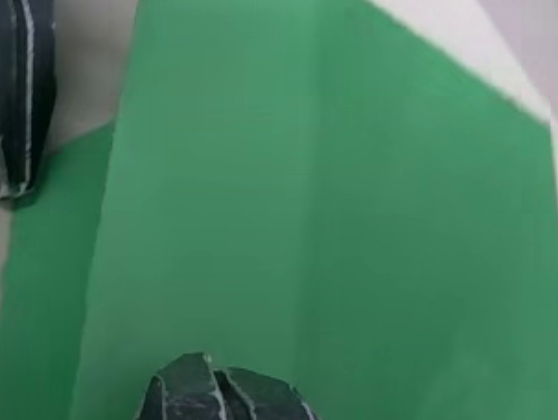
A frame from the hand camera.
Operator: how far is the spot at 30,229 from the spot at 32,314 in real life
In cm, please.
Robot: 1.8 centimeters.
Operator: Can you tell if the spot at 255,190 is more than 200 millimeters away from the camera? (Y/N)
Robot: N.
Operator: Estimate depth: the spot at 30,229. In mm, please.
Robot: 120 millimeters.
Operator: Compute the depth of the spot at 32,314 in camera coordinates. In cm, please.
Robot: 10.9 centimeters.
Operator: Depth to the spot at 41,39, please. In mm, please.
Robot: 128 millimeters.
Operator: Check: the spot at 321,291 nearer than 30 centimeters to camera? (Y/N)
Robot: Y.
